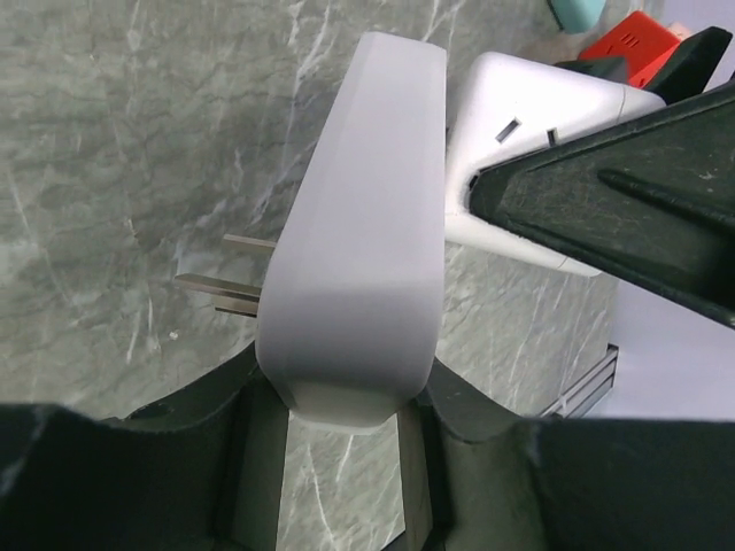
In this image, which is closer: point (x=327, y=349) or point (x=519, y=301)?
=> point (x=327, y=349)
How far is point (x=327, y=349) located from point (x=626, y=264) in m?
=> 0.092 m
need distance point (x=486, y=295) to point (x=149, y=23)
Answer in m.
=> 0.314 m
